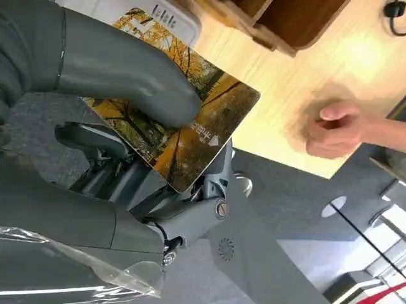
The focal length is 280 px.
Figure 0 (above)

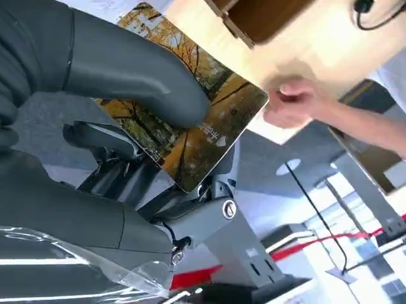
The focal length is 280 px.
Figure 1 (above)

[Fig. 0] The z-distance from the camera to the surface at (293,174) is 2.00 metres.
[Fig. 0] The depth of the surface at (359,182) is 2.58 metres.
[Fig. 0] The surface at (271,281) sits 0.98 metres from the camera.
